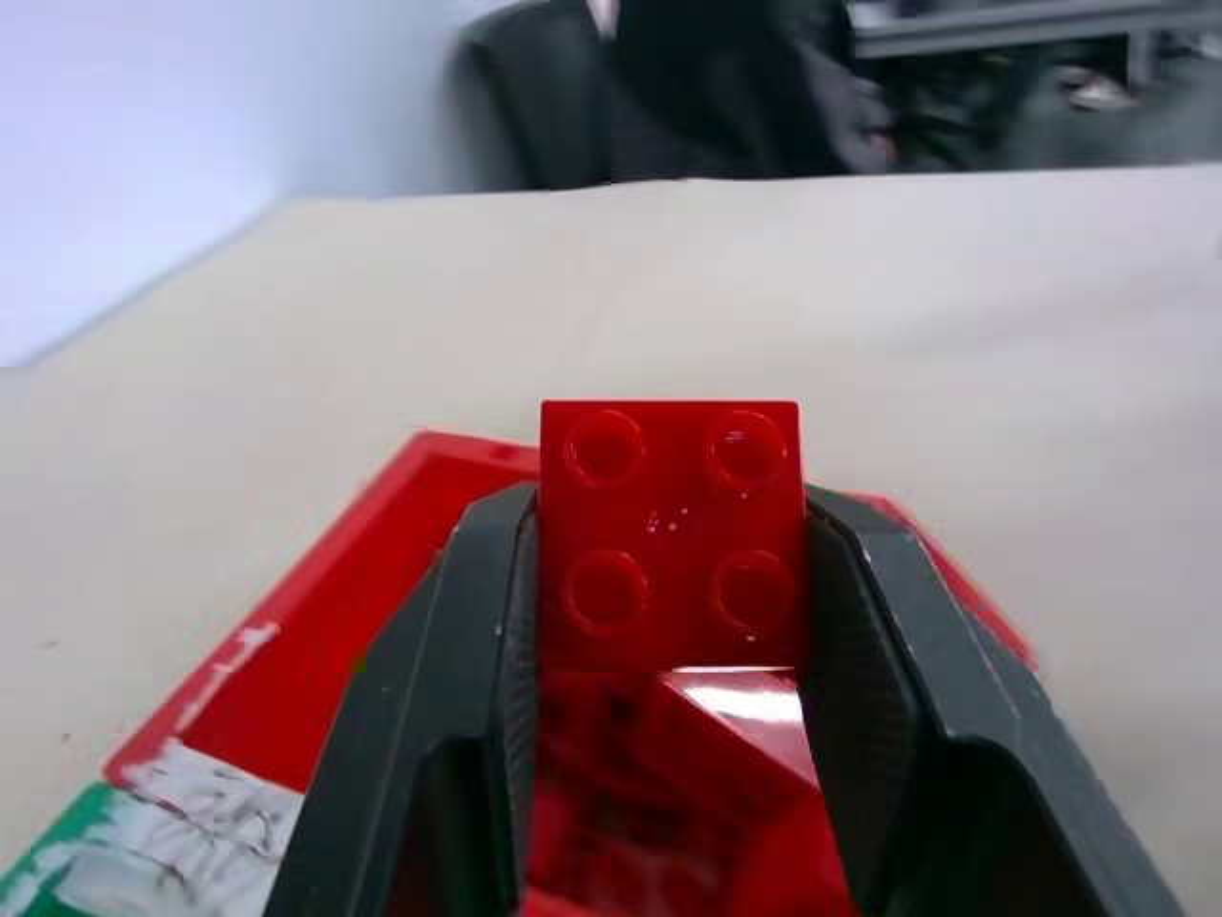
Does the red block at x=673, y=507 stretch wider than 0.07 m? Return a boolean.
False
